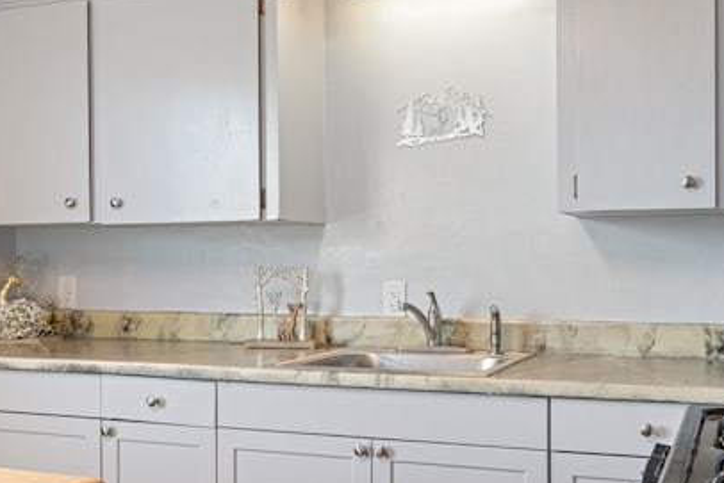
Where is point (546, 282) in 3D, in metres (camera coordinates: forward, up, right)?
(2.55, -0.13, 0.59)

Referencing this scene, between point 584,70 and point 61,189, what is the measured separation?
1.80 meters

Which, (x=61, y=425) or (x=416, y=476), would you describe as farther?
(x=61, y=425)

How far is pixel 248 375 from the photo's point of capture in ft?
7.17

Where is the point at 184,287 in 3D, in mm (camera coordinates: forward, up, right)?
(3072, -172, -651)

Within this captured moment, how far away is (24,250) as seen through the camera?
3383mm

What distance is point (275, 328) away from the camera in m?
2.86

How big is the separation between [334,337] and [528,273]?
70cm

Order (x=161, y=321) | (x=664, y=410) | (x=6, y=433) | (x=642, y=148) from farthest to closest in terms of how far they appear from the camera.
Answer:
(x=161, y=321), (x=6, y=433), (x=642, y=148), (x=664, y=410)

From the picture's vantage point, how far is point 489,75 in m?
2.63

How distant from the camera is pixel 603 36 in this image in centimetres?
216

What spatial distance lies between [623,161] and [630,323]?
22.1 inches

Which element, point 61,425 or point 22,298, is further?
point 22,298

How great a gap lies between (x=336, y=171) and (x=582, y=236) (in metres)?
0.88

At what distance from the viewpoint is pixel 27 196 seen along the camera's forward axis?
2946mm

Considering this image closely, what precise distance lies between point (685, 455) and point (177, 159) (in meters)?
2.02

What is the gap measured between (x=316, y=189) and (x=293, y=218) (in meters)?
0.17

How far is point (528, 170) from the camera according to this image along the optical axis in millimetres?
2576

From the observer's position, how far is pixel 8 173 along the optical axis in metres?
2.99

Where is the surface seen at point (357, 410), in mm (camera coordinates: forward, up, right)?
(2061, -430, -10)

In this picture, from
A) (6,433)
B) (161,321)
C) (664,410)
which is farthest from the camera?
(161,321)

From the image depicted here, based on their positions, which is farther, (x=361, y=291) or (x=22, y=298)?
(x=22, y=298)

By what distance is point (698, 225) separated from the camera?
2.35m
